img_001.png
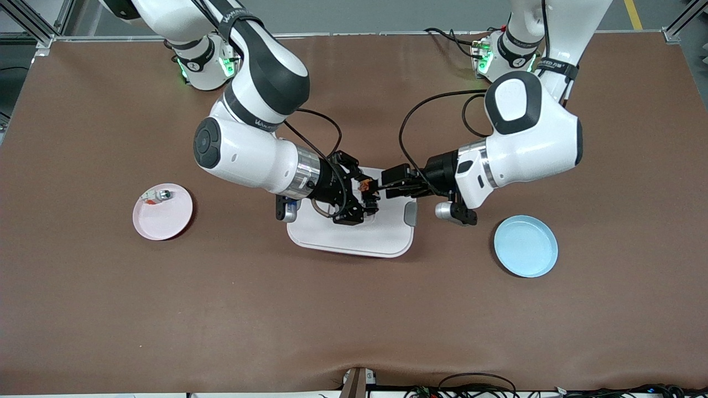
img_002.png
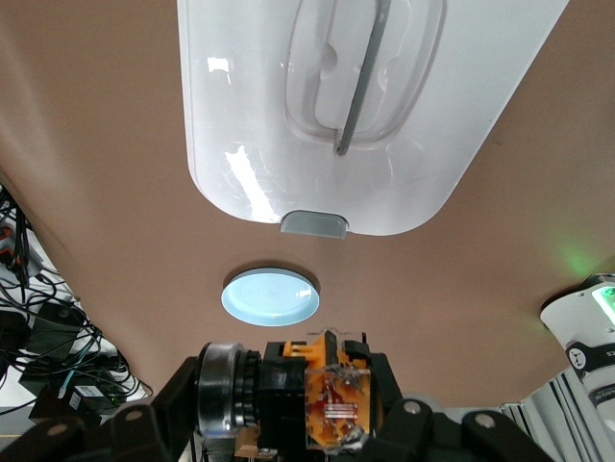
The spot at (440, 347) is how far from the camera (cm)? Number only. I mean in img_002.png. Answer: 89.9
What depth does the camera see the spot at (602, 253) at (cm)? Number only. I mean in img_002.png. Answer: 64.3
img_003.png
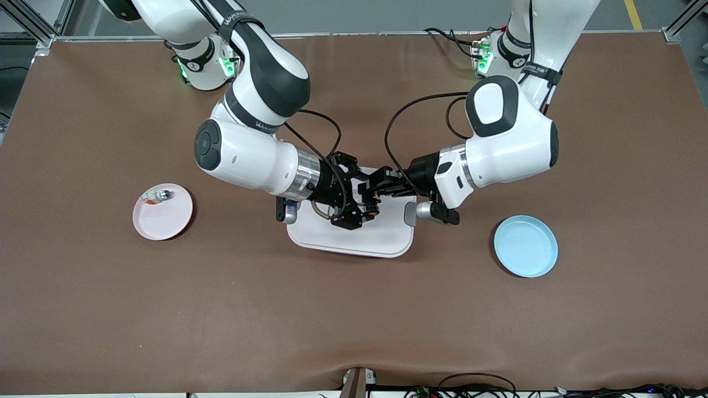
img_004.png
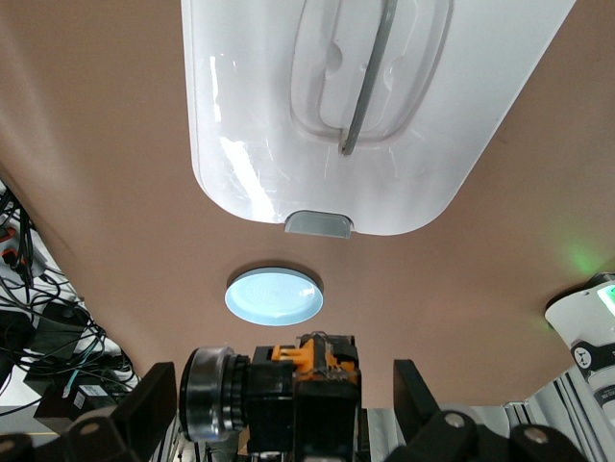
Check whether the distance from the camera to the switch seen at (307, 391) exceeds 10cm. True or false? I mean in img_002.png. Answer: True.
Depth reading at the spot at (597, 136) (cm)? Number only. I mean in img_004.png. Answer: 46.5
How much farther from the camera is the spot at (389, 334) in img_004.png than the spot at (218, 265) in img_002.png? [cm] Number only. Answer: 18.9
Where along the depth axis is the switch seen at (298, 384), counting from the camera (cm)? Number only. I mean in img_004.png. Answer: 13.8
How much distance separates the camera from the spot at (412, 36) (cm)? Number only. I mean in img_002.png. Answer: 23.9
